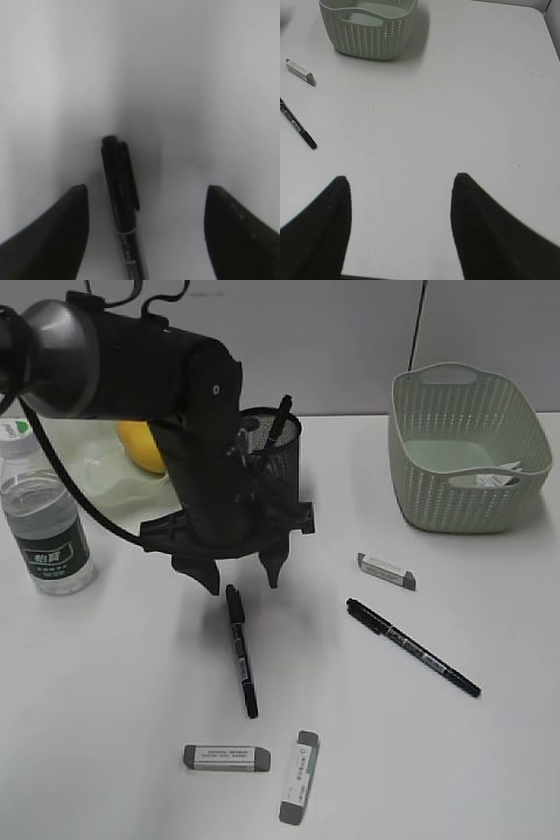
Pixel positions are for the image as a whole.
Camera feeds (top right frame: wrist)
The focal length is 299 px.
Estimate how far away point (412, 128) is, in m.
0.427
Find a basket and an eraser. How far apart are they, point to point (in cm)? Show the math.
Basket: at (369, 27), depth: about 44.8 cm
Eraser: at (300, 71), depth: about 46.0 cm
Difference in the image plane: about 12.4 cm
Depth difference = 46.0 - 44.8 = 1.2 cm
Distance = sqrt(difference in the image plane^2 + depth difference^2) = sqrt(12.4^2 + 1.2^2) = 12.5 cm
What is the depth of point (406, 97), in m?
0.463
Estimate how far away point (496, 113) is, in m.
0.459
